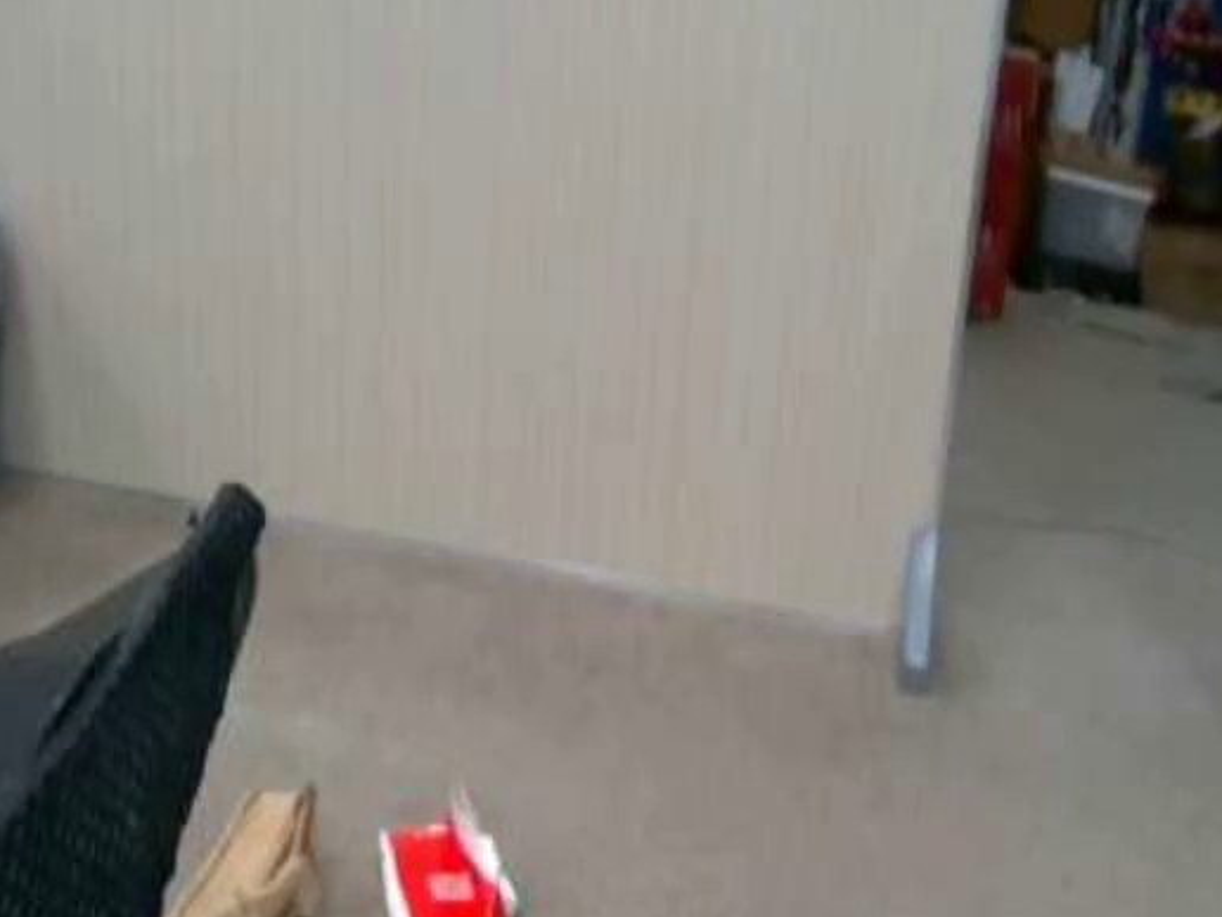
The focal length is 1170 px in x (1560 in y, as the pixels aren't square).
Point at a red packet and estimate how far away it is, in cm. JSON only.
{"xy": [446, 882], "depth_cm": 91.7}
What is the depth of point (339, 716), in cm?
115.1
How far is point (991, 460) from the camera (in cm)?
224.4
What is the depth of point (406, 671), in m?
1.24
